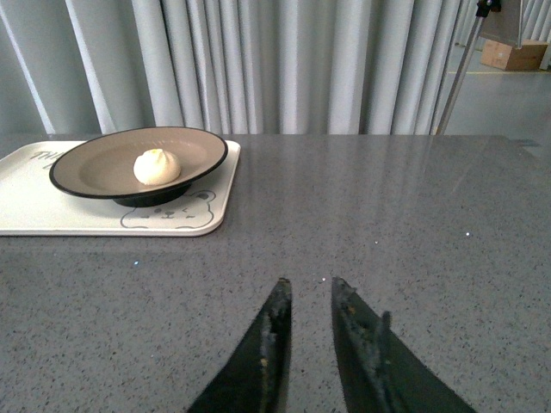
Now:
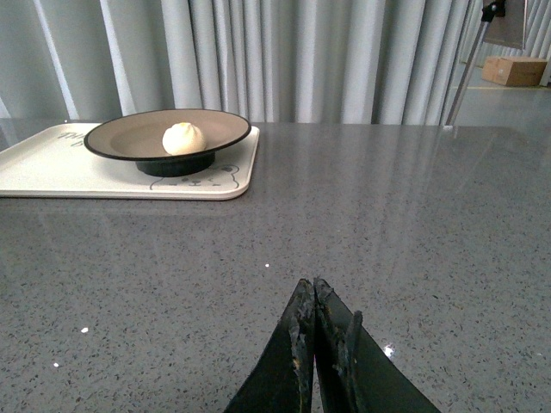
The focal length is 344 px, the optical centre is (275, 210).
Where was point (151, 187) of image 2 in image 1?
[121, 220]
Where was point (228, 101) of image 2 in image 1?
[209, 112]
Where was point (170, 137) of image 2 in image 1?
[140, 166]
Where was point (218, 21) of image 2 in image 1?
[194, 31]
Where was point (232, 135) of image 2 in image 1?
[207, 160]
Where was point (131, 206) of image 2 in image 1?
[98, 246]
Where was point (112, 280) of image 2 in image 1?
[69, 344]
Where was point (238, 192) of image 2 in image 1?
[211, 227]
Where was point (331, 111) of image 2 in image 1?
[318, 120]
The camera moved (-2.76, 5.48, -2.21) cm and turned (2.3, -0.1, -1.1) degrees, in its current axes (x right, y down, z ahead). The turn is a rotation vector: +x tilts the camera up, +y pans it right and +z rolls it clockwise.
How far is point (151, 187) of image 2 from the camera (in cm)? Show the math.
Same point in image 1: (121, 220)
Lens distortion: small
Corrected for the turn = (121, 220) rotated by (-2.3, 0.1, 1.1) degrees = (121, 231)
Disparity in y = 231 - 187 = 44 px
Pixels from centre = 231 - 210 = 21 px
Depth = (focal length * move down - pixels from centre * move ahead) / disparity = (344 * 5.48 - 21 * (-2.21)) / 44 = (1885.12 - (-46.41)) / 44 = 1931.53 / 44 = 43.9 cm
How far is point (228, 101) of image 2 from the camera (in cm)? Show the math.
Same point in image 1: (209, 112)
Lens distortion: small
Corrected for the turn = (209, 112) rotated by (-2.3, 0.1, 1.1) degrees = (212, 126)
Disparity in y = 126 - 101 = 25 px
Pixels from centre = 126 - 210 = -84 px
Depth = (focal length * move down - pixels from centre * move ahead) / disparity = (344 * 5.48 - (-84) * (-2.21)) / 25 = (1885.12 - 185.64) / 25 = 1699.48 / 25 = 68.0 cm
